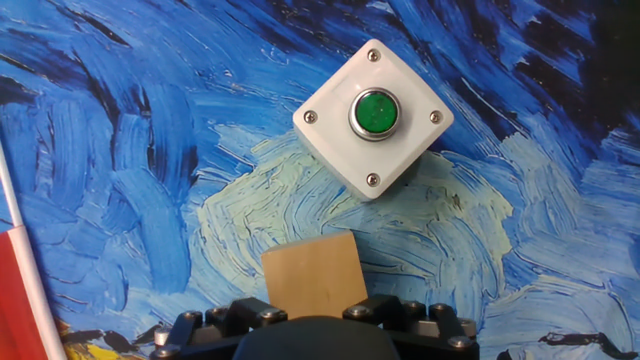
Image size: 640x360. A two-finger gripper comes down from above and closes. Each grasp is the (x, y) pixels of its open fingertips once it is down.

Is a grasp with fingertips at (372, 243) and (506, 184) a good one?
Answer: No

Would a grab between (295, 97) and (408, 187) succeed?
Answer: Yes

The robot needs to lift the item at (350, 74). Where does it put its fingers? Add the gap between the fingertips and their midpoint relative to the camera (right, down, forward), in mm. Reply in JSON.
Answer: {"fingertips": [[312, 81], [419, 174]], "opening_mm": 88, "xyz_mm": [26, -30, 280]}

